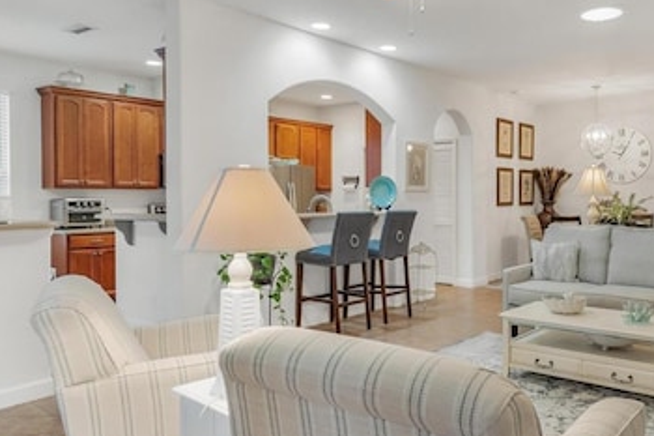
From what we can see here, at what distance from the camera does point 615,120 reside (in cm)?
765

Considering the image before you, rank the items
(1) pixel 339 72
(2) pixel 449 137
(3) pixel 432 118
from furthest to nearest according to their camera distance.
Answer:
1. (2) pixel 449 137
2. (3) pixel 432 118
3. (1) pixel 339 72

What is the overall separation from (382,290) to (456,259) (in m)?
2.24

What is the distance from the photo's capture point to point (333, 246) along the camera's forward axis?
4761 mm

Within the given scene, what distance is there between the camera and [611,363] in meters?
3.15

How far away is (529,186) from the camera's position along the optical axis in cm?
813

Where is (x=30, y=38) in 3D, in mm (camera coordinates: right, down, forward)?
(-2406, -1502, 5295)

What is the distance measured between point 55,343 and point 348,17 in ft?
9.85

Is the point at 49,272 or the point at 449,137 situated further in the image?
the point at 449,137

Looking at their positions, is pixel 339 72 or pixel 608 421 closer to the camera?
pixel 608 421

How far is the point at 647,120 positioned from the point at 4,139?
751 cm

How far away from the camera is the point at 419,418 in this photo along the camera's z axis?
0.97m

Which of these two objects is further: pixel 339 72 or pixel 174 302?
pixel 339 72

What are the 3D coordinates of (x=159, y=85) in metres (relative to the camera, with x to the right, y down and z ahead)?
(-1.84, -1.52, 7.00)

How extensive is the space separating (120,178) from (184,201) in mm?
2652

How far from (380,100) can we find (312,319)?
2116mm

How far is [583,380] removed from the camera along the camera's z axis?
3294 millimetres

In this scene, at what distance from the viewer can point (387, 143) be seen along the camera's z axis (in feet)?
18.7

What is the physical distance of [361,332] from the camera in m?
4.98

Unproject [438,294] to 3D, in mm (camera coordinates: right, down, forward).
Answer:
(1308, 886, 6624)

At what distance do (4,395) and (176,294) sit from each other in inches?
41.8

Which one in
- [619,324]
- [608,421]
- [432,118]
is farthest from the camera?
[432,118]

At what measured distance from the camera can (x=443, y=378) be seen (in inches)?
37.3
